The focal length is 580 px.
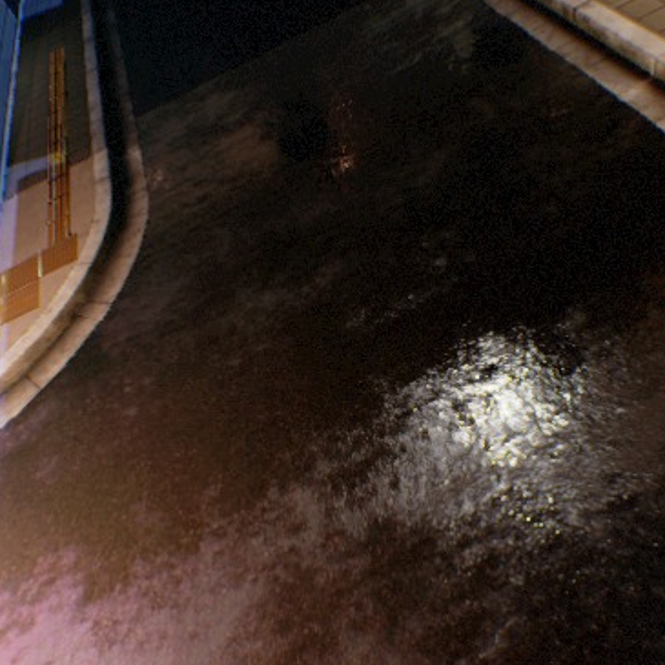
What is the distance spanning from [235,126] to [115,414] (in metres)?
4.29

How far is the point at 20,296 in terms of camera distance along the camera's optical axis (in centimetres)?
670

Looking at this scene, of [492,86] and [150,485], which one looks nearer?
[150,485]

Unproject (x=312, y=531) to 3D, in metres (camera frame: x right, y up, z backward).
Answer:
(-0.14, -1.42, -4.08)

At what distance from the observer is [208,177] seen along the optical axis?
7.31 metres

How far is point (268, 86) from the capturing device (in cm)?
820

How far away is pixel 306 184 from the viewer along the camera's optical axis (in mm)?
6565

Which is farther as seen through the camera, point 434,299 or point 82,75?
point 82,75

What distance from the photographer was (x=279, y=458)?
4535 mm

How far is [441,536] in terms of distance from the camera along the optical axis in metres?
3.76

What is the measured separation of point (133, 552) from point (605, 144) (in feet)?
17.7

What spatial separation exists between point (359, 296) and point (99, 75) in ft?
23.6

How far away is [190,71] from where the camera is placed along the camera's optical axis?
9291mm

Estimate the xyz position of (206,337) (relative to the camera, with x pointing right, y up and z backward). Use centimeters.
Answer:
(-121, -7, -562)

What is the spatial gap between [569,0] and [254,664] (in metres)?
7.25

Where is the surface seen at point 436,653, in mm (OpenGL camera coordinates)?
(617, -1915, -3358)

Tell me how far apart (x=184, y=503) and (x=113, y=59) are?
9.02m

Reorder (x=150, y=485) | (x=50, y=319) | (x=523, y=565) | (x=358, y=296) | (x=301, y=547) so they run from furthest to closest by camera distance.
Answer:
(x=50, y=319)
(x=358, y=296)
(x=150, y=485)
(x=301, y=547)
(x=523, y=565)

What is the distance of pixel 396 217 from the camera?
18.9 ft

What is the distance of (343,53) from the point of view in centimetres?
806

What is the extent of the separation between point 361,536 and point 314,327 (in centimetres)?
199

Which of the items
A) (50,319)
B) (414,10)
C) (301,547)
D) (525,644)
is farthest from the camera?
(414,10)

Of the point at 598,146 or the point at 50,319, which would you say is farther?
the point at 50,319
